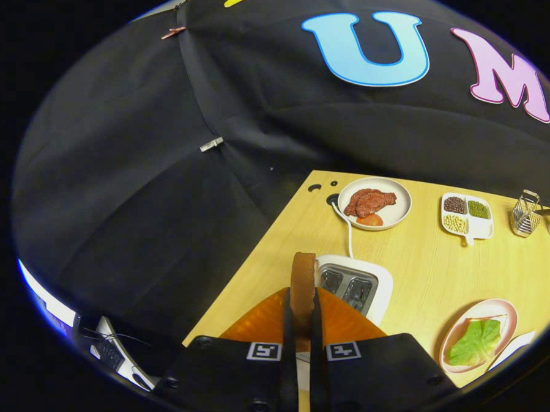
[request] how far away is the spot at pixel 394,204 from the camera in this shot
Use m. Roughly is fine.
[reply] Approximately 0.46 metres.
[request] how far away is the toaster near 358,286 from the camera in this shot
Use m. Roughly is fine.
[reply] Approximately 0.20 metres.
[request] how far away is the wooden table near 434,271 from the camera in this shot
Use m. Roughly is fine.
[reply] Approximately 0.29 metres.
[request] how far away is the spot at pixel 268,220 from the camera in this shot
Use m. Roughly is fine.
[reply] Approximately 1.00 metres.
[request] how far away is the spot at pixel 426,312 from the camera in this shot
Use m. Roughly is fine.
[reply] Approximately 0.23 metres.
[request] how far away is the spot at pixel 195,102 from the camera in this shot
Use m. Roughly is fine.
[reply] Approximately 0.64 metres.
